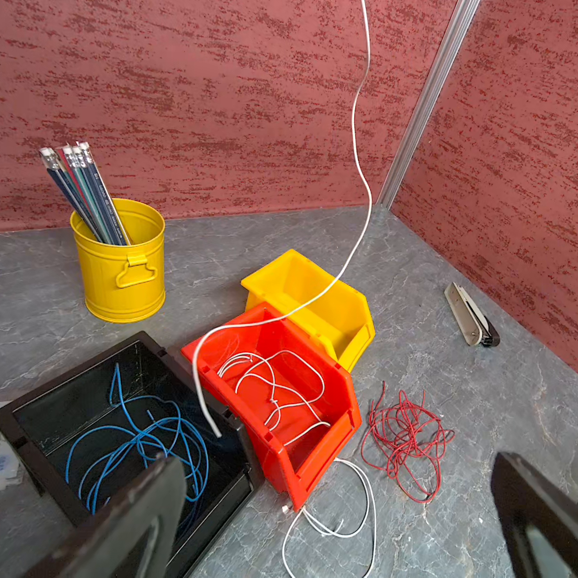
Query: Suppose the image is mirrored so that its top and bottom trade places. Is the yellow bin at (x=121, y=271) then on the right or left side?
Result: left
Query: If the image were rotated by four quarter turns, would the yellow bin at (x=121, y=271) sit on the left or right?
Result: left
Query: If the camera had to dodge the black bin at (x=40, y=422), which way should it dodge, right or left?
Result: right
